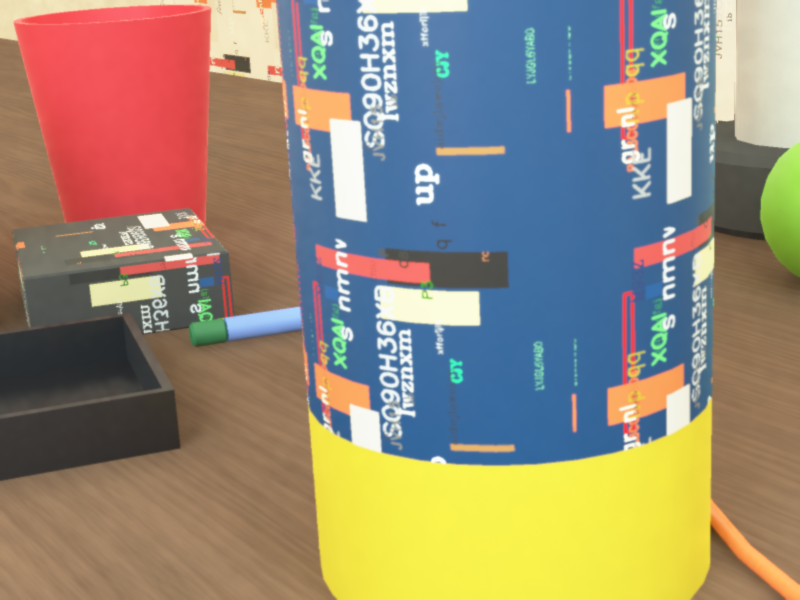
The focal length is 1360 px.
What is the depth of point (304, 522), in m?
0.331
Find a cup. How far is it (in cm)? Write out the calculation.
Position in the image: (122, 106)
Edges: (36, 111), (208, 115)
Size in pixels = √((208 − 36)² + (115 − 111)²) = 172 px
True size ≈ 7.1 cm
Depth = focal length × true size ÷ size in pixels = 1360 × 7.1 ÷ 172 = 56.1 cm
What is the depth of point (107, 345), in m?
0.445
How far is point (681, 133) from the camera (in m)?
0.254
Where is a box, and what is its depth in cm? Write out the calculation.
Position in the image: (125, 271)
Edges: (20, 288), (229, 263)
Size in pixels = √((229 − 20)² + (288 − 263)²) = 210 px
True size ≈ 7.2 cm
Depth = focal length × true size ÷ size in pixels = 1360 × 7.2 ÷ 210 = 46.6 cm
